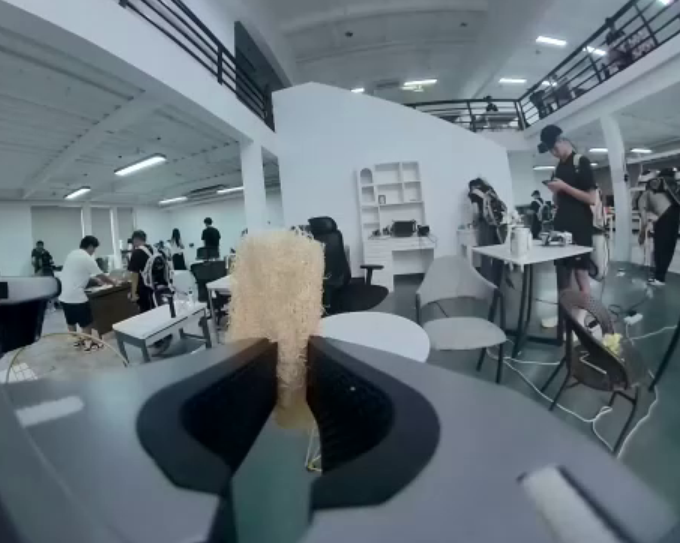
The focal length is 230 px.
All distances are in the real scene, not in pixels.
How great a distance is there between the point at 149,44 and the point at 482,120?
550.6cm

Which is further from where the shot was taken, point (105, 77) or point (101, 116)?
point (101, 116)

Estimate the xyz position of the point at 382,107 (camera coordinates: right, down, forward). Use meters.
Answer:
(0.698, -2.322, 2.798)

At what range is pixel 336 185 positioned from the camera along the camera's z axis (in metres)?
3.140

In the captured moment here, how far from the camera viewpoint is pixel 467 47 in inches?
137.27

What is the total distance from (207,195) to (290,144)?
230.3 cm

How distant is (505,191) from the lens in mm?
2977

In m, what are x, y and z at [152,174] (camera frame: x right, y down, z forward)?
(-3.351, -1.666, 2.986)

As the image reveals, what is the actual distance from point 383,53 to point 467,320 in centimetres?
578.5

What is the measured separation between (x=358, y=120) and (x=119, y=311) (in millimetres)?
4245

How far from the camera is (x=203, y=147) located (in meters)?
2.607

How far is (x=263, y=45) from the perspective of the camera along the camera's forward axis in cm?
261.5

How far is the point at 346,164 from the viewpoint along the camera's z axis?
10.011ft

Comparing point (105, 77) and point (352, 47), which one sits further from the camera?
point (352, 47)

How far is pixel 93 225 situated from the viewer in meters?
2.966

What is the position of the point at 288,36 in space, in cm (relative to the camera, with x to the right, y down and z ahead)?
(-81.4, -467.4, 304.1)

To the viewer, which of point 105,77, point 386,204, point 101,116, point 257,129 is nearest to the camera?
point 105,77

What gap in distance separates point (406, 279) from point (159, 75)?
140.33 inches

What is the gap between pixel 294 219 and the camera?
10.906ft

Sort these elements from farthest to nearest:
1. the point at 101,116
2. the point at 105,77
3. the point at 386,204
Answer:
the point at 386,204, the point at 101,116, the point at 105,77

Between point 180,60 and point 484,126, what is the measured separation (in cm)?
527.5

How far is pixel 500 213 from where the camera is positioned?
254.9 centimetres

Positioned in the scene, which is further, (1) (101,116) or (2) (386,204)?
(2) (386,204)
